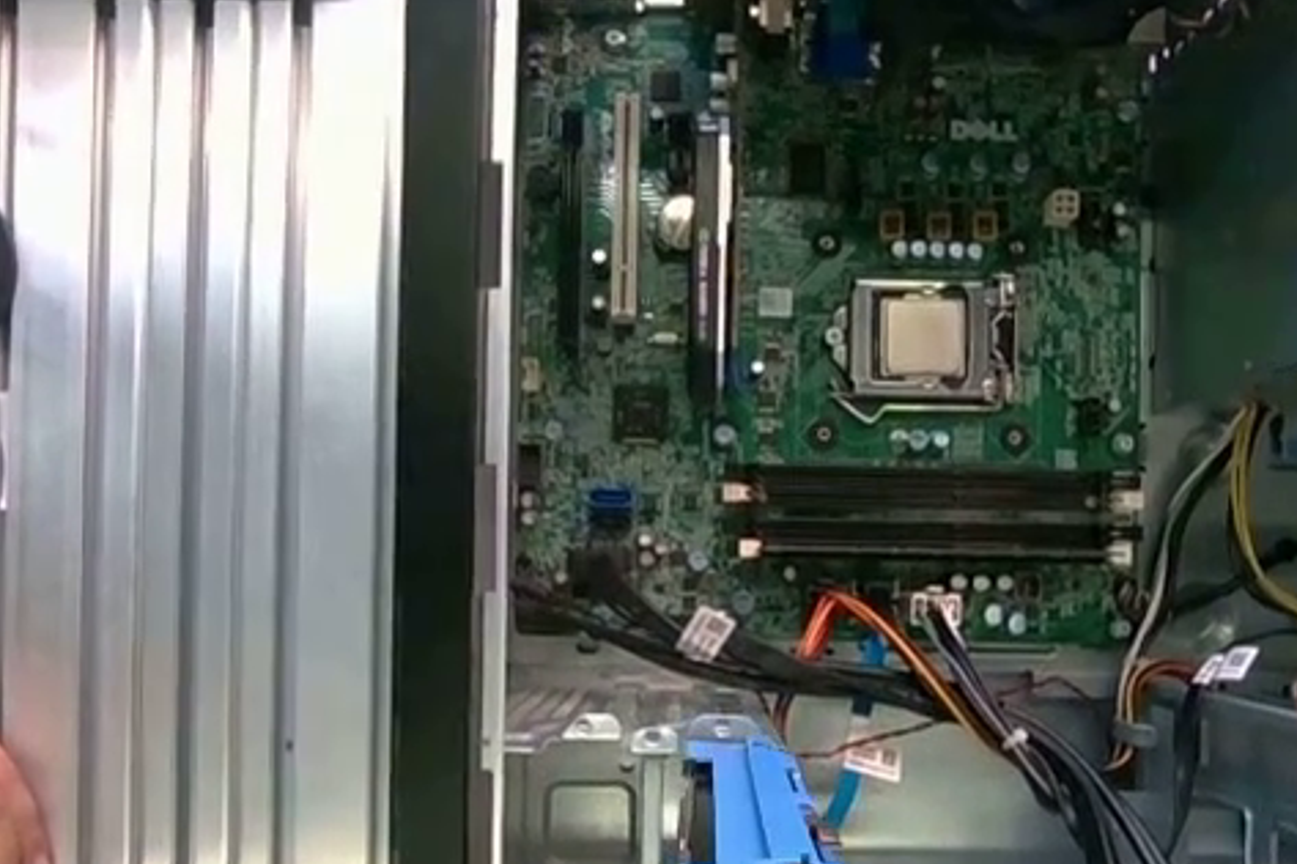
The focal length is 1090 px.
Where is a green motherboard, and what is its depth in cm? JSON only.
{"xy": [834, 308], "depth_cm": 42.3}
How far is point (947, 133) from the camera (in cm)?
42.4
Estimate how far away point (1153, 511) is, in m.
0.431
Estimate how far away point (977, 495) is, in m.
0.419
